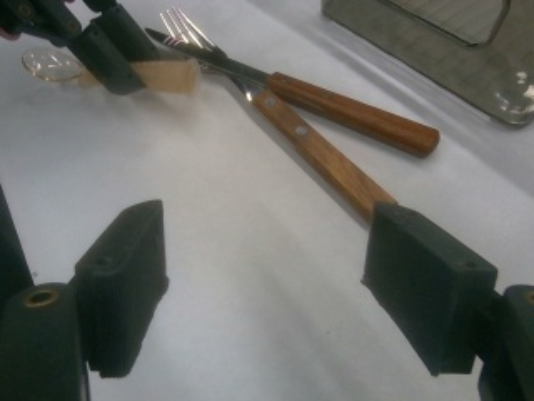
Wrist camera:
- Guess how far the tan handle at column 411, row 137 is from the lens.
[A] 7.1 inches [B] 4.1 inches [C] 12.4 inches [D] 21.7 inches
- A
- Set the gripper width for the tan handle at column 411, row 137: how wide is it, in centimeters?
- 1.5 centimeters.
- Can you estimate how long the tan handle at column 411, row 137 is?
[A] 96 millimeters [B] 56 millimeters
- A
